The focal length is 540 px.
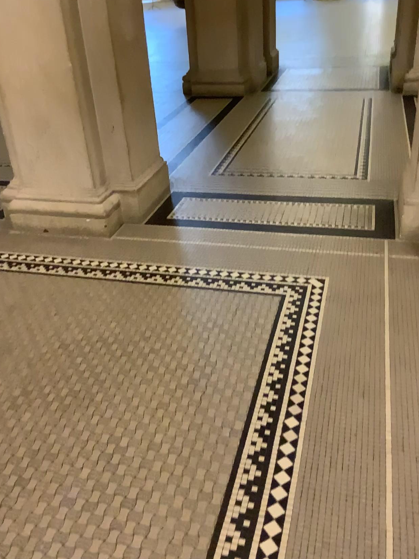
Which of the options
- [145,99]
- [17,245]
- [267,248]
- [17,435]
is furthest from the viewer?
[145,99]

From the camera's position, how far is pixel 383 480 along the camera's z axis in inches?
69.6

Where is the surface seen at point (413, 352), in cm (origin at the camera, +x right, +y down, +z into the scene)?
(88, 31, 231)

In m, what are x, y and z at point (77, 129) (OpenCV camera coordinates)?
(-0.81, -0.92, 3.27)

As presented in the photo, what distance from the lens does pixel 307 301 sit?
8.82 feet

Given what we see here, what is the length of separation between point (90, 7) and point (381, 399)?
101 inches

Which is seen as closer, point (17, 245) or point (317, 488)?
point (317, 488)

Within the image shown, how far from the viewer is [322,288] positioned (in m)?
2.77

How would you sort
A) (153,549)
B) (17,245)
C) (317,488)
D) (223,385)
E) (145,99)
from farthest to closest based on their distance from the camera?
(145,99) → (17,245) → (223,385) → (317,488) → (153,549)

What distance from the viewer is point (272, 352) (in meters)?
2.38

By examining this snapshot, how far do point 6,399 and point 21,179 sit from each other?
5.99 ft

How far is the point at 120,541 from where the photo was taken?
5.41ft

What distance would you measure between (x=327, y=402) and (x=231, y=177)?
2.55 metres

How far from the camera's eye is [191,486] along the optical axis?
1.80 metres

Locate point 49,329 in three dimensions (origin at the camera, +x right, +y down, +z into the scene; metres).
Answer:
(-0.78, 0.24, 2.64)

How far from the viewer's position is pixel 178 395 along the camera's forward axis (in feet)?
7.17

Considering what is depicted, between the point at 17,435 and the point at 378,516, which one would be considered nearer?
the point at 378,516

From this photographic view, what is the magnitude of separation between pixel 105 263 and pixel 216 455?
1566 mm

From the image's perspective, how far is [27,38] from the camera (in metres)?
3.05

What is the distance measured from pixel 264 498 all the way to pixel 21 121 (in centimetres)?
269

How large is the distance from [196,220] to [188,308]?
1057 millimetres

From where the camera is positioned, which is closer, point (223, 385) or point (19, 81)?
point (223, 385)

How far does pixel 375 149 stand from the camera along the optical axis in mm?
4567
